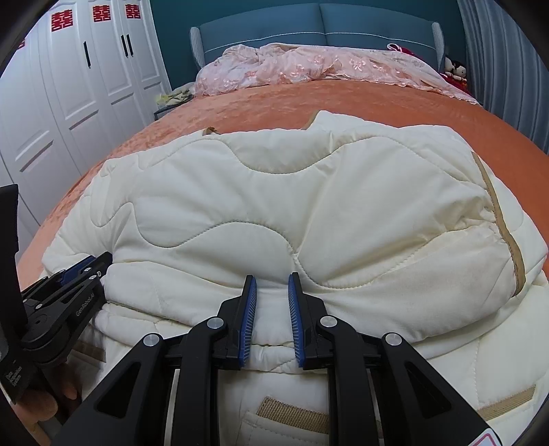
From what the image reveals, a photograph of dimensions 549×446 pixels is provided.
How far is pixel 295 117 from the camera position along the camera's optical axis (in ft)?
1.191

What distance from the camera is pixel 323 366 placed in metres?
0.064

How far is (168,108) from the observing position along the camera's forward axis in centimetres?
131.1

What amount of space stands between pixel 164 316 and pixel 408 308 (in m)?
0.133

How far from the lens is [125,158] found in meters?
0.199

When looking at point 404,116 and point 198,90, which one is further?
point 198,90

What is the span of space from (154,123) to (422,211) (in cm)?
92.8

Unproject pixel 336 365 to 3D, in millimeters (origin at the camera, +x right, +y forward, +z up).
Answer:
(19, 56, -42)

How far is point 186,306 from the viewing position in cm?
10.7

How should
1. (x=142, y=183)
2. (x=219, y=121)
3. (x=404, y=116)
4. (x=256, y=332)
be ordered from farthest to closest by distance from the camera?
1. (x=219, y=121)
2. (x=404, y=116)
3. (x=142, y=183)
4. (x=256, y=332)

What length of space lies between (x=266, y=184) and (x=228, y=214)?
0.099ft

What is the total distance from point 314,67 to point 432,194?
1.057m

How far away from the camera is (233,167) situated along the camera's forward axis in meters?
0.139

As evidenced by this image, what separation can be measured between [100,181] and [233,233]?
0.221 metres

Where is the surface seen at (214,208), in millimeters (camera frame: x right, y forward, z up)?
(-39, 131, 14)

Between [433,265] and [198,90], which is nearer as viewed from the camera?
[433,265]

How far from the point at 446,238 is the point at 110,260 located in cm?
25.9

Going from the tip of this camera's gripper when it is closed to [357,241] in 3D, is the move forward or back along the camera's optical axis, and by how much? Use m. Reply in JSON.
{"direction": "back", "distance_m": 0.024}

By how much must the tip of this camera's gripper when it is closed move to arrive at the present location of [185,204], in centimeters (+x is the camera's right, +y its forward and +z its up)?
(-6.3, 0.7, 5.5)

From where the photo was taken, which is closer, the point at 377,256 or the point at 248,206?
the point at 377,256

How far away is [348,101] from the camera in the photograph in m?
0.437

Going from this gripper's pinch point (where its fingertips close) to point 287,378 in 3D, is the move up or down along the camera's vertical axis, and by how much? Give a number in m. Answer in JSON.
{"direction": "down", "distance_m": 0.032}

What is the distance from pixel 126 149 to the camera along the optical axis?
48.2 cm

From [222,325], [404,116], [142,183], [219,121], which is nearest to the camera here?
[222,325]

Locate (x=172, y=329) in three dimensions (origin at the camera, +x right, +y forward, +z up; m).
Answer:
(-0.060, 0.105, -0.058)

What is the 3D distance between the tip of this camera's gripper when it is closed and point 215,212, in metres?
0.062

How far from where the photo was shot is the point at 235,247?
12.2 cm
